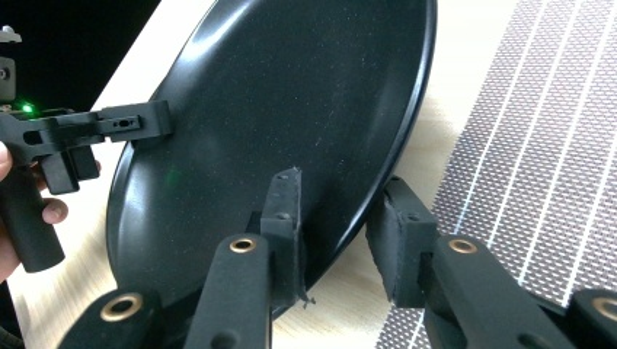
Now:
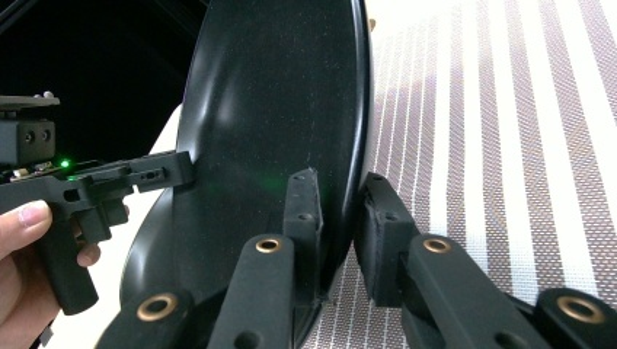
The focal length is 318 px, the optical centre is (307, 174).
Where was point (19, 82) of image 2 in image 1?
out of view
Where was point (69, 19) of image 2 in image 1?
out of view
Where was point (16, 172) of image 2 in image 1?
out of view
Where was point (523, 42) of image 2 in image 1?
out of view
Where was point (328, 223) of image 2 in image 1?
on the gripper
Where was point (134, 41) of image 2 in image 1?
out of view
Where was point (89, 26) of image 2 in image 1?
out of view
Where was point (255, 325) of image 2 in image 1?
on the gripper
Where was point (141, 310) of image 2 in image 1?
on the gripper
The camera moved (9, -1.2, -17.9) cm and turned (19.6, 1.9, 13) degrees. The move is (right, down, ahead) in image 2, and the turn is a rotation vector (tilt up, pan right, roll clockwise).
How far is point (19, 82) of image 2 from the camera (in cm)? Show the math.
In image 1: out of view, so can't triangulate
Depth ~ 115.3 cm
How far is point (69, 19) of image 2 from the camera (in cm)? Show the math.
In image 1: out of view, so can't triangulate
Depth ~ 124.8 cm
